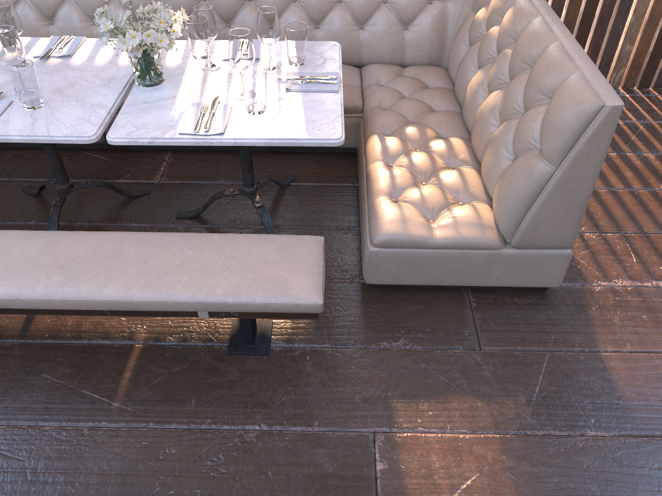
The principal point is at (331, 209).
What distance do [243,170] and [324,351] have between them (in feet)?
2.79

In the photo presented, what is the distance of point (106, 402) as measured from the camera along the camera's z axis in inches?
74.3

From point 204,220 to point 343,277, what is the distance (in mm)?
714

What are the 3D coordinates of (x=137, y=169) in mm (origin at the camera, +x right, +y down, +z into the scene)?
(-978, -202, 2889)

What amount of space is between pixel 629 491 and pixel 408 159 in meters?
1.40

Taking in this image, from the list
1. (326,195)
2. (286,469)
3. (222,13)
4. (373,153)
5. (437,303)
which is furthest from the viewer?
(222,13)

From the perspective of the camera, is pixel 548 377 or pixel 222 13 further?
pixel 222 13

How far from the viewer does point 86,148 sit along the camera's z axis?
3.02 meters

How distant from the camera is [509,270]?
216cm

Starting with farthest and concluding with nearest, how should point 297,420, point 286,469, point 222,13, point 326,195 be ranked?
point 222,13 → point 326,195 → point 297,420 → point 286,469

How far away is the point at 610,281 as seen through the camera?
2.33 meters

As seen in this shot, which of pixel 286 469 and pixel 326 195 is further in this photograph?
pixel 326 195

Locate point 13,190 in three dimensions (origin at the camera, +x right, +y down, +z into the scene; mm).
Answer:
(-1523, -90, 2748)

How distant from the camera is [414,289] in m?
2.28

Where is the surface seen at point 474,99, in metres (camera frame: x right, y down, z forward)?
(0.64, -0.49, 2.56)

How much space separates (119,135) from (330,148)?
1.30 m

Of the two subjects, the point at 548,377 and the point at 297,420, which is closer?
the point at 297,420

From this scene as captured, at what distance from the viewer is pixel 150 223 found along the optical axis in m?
2.58

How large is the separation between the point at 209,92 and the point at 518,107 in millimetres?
1164

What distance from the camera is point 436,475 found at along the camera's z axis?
5.61ft

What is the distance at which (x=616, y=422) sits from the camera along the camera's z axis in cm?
185

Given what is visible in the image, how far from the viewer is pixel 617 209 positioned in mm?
2681

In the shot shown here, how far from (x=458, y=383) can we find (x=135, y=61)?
1619mm
